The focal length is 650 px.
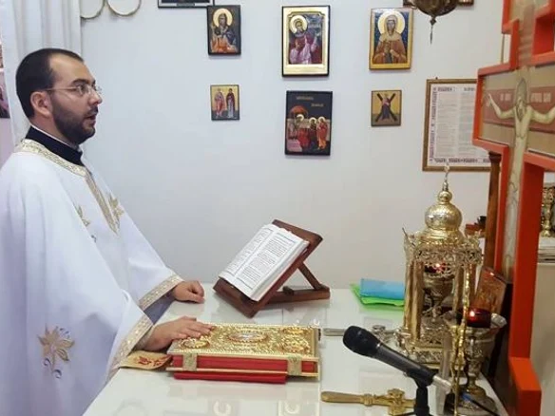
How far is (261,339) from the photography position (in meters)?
1.63

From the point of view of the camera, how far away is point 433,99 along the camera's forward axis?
3.26 m

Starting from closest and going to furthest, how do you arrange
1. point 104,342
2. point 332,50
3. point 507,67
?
1. point 507,67
2. point 104,342
3. point 332,50

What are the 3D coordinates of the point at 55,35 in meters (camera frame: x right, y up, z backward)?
(-1.06, 0.82, -3.10)

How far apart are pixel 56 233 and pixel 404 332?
3.45ft

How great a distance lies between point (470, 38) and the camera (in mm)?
3223

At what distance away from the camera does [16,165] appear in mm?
2055

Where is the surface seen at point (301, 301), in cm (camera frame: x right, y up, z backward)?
(8, -30, -212)

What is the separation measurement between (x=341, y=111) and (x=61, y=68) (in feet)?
4.97

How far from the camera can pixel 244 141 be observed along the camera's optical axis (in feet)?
11.0

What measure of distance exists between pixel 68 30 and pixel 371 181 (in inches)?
66.6

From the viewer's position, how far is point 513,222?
1.45 m

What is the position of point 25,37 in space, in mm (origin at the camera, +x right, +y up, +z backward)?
(-1149, 777, -2952)

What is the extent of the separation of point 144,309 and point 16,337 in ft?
1.49

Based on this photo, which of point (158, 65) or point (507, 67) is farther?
point (158, 65)

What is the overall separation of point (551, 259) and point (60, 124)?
1623 mm

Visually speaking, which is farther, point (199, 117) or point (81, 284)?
point (199, 117)

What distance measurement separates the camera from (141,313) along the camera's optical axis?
1819mm

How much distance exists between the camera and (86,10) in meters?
3.30

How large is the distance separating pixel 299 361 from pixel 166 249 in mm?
2084

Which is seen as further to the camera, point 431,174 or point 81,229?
point 431,174

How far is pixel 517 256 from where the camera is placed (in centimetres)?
134

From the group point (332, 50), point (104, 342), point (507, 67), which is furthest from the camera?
point (332, 50)
